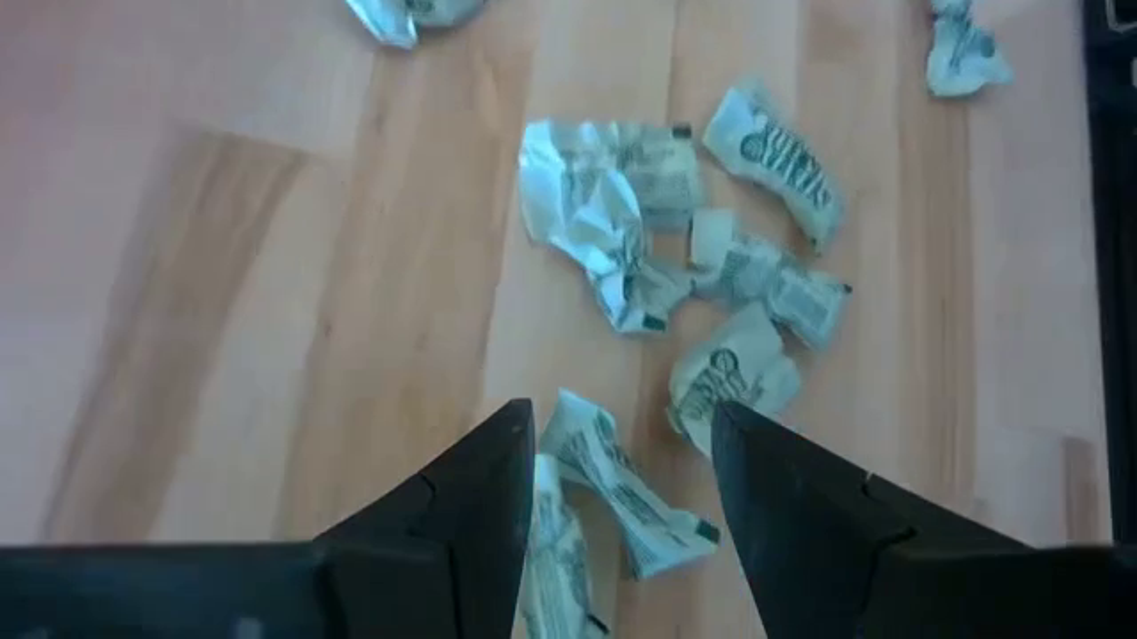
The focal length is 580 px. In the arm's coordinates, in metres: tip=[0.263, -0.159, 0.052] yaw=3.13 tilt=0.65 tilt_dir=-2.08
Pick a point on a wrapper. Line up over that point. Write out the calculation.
Wrapper: pixel (604, 489)
Spot straight below the gripper: (559, 431)
Error right in the image ≈ 0.011 m
Error up in the image ≈ -0.015 m
Image right, in the arm's axes = (cos(yaw), sin(yaw)) = (cos(3.13), sin(3.13)) = (-1.000, 0.012)
Image up, in the arm's axes = (-sin(yaw), cos(yaw)) = (-0.012, -1.000)
Move = error right × image right + error up × image up = 0.011 × (-1.000, 0.012) + (-0.015) × (-0.012, -1.000) = (-0.011, 0.015) m
Goal = tip + move = (0.263, -0.159) + (-0.011, 0.015) = (0.252, -0.144) m
Distance to move = √((-0.011)² + 0.015²) = 0.019 m
Lined up before the move (within 0.02 m)? 0.019 < 0.02, so yes
